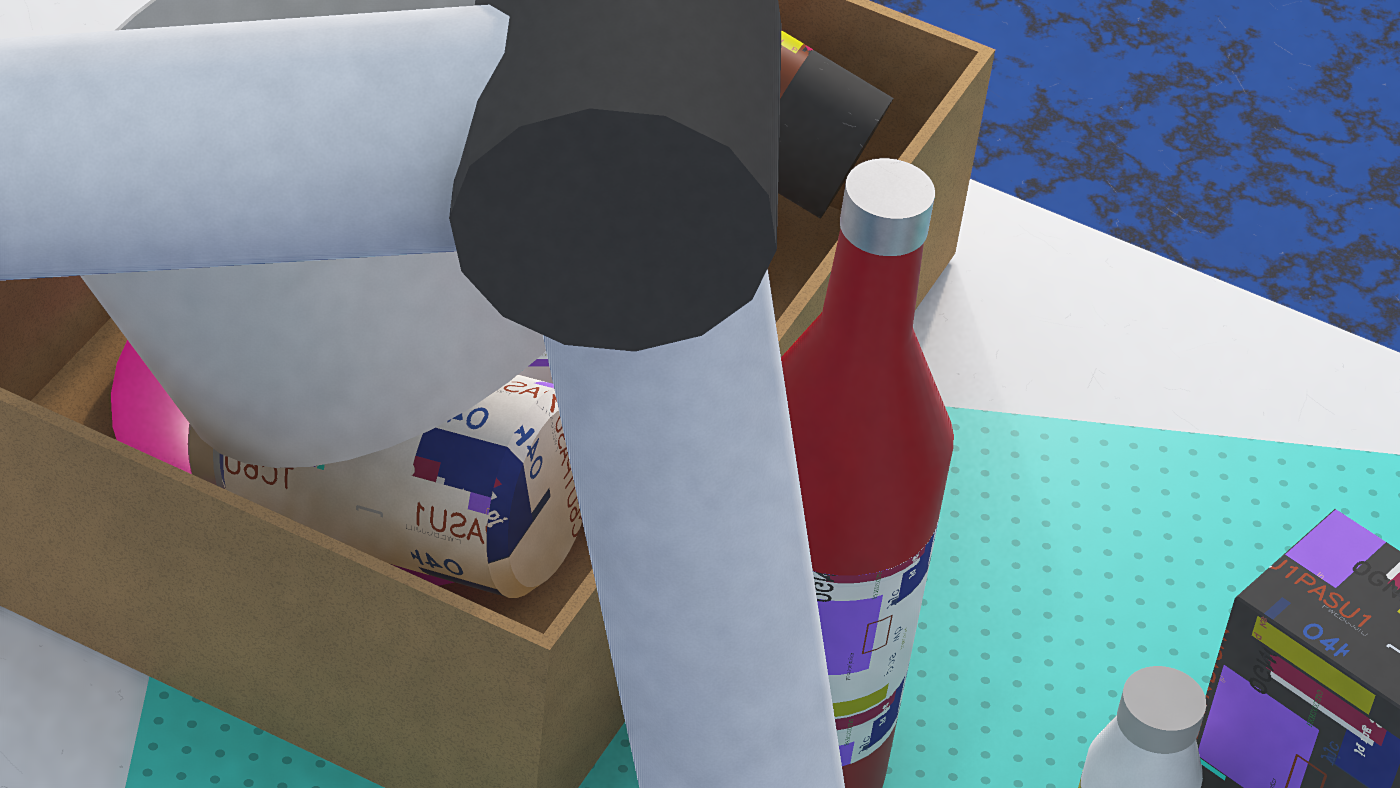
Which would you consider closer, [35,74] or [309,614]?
[35,74]

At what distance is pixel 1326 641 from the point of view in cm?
125.5

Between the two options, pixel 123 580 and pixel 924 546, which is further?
pixel 123 580

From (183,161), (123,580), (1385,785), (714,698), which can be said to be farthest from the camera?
(123,580)

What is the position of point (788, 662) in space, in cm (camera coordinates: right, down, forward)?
(2.5, 7.7, 101.7)

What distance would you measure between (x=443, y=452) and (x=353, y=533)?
56 millimetres

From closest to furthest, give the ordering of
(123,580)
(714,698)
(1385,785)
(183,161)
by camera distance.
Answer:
(183,161)
(714,698)
(1385,785)
(123,580)

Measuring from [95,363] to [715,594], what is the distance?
0.59m

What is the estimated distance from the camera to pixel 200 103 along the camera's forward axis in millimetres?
882

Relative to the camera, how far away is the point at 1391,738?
4.092ft

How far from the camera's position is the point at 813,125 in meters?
1.49

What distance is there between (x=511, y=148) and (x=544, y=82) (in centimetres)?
1.8

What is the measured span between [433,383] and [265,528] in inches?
3.24

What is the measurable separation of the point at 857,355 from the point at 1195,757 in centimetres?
20.0

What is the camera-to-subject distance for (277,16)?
1413 mm

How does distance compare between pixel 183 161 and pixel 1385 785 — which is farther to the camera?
pixel 1385 785

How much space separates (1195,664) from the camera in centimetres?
145.2

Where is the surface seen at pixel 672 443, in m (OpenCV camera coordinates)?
(-0.007, 0.013, 0.942)

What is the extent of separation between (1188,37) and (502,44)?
221.3 centimetres

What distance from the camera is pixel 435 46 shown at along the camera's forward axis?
0.88 m

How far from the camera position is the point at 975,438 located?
153.3cm

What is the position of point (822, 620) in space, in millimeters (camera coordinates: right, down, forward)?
(44, 82, 1282)

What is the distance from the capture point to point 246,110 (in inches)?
34.64
